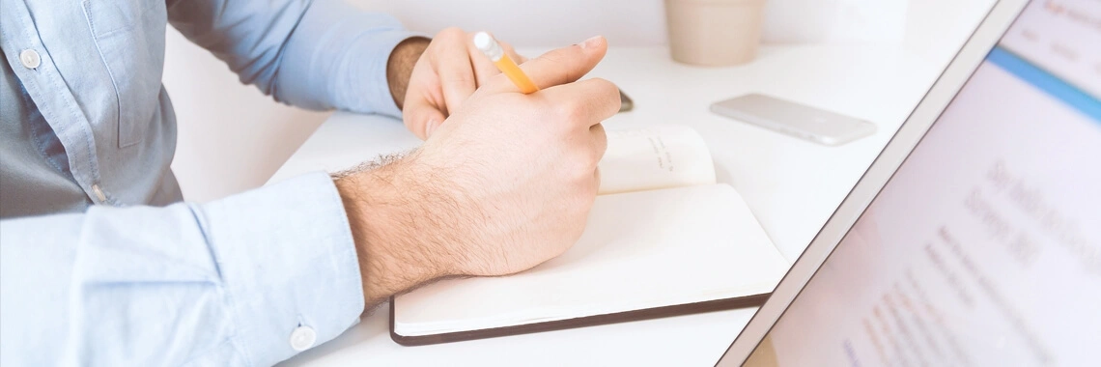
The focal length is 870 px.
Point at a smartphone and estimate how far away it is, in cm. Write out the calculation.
Pixel: (794, 119)
Opposite edges: (713, 103), (873, 132)
Size in pixels = √((873 − 713)² + (132 − 103)²) = 163 px
Actual size ≈ 11.5 cm
Depth = focal length × actual size / size in pixels = 870 × 11.5 / 163 = 61.4 cm
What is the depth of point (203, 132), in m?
0.85
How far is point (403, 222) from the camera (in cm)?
39.3
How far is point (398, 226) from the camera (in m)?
0.39
